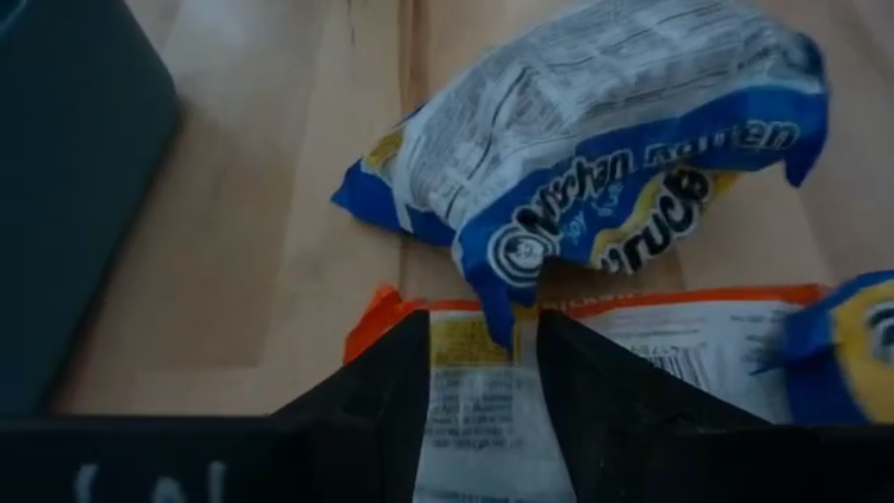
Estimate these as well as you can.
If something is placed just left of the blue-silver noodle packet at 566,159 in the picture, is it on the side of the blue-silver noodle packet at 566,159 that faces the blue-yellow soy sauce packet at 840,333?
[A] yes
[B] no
[B] no

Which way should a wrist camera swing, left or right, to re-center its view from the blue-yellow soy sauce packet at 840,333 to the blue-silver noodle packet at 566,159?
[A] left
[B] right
[A] left

